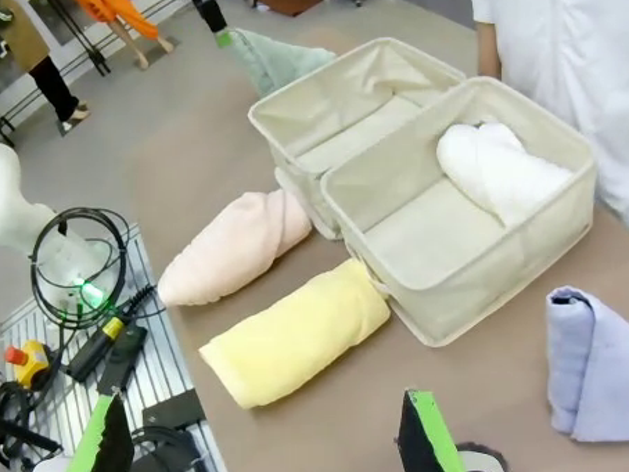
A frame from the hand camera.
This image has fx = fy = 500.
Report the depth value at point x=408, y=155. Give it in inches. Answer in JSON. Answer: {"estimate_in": 26.2}
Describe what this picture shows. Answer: A brown table holds a pair of cream fabric bins with rolled cloths in and around them, while a person in white stands behind and robot equipment sits at the left.
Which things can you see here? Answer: I can see cream fabric bins, several rolled or folded cloths, black cables, a yellow box with a red button, green-and-black gripper fingers and a person in white.
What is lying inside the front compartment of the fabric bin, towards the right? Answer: It is a rolled white towel.
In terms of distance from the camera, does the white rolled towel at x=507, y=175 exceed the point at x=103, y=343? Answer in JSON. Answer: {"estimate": false}
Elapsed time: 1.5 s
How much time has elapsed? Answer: The elapsed time is 1.5 s.
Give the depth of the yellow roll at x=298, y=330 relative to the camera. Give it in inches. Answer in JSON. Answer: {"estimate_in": 22.5}
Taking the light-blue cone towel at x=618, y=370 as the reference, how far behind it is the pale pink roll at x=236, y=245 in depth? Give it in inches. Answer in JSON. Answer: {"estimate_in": 12.7}
